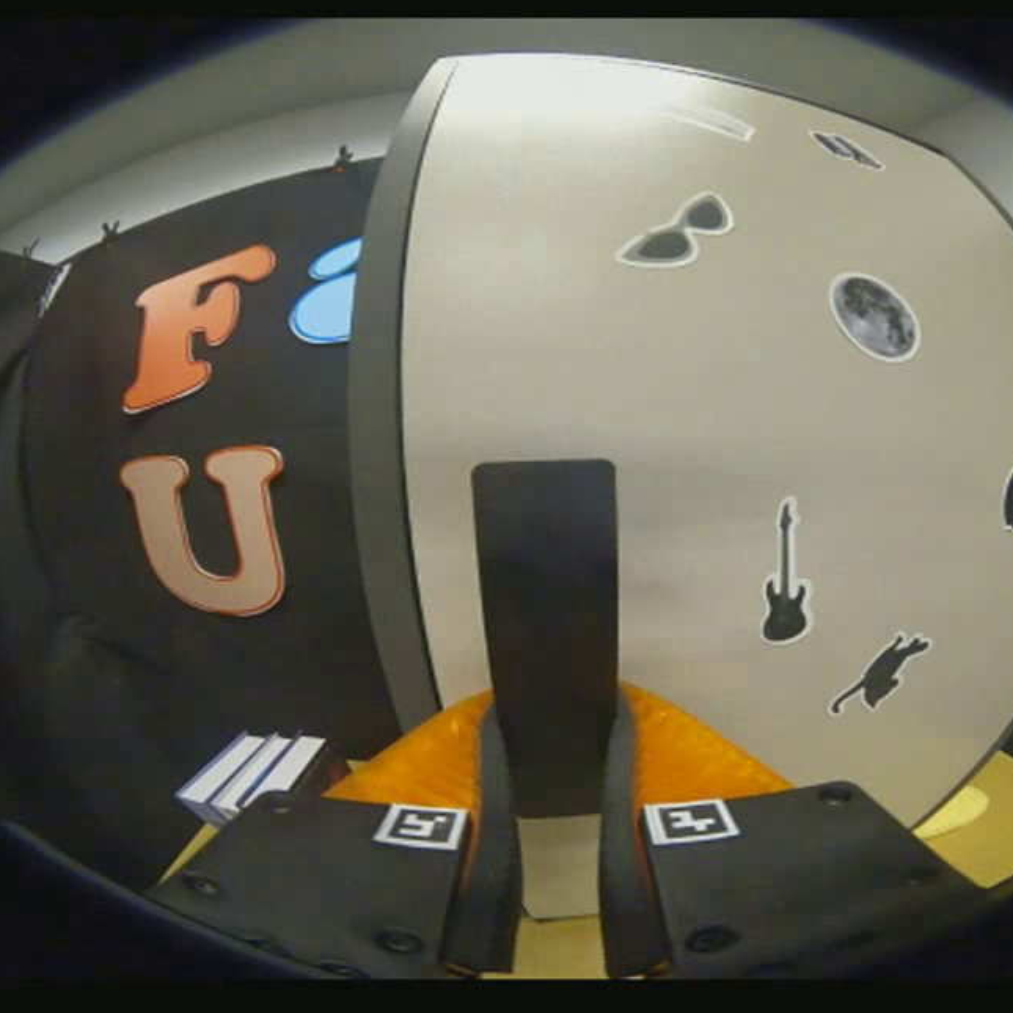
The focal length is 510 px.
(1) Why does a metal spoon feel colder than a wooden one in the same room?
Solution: Metal conducts heat away from your hand faster than wood does.
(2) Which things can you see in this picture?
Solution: Pale panel with stickers, black handle, gripper, big letters, books, dark backdrop
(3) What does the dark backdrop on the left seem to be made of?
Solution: It looks like it is made of black fabric.
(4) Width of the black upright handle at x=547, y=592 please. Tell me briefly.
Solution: That'd be about 3.0 centimetres.
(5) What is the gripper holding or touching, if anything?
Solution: It seems to be at a black upright handle
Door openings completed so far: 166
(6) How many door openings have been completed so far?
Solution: So far, 166 door openings have been completed.
